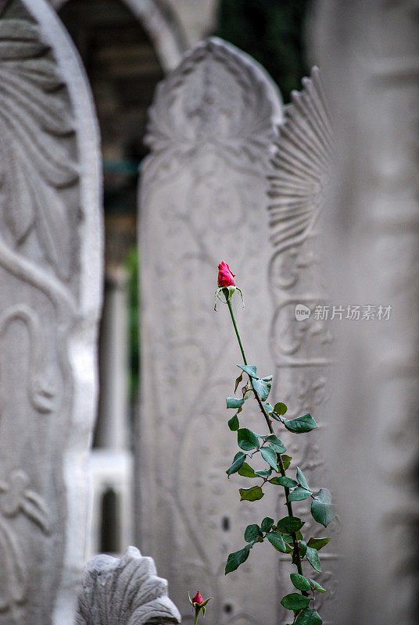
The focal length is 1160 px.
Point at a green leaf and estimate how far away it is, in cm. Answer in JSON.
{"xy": [323, 508], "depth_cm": 132.9}
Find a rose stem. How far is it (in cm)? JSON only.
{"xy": [270, 430], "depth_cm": 136.9}
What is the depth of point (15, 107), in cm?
179.2
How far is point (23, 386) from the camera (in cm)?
175.9
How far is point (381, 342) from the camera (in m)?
1.055
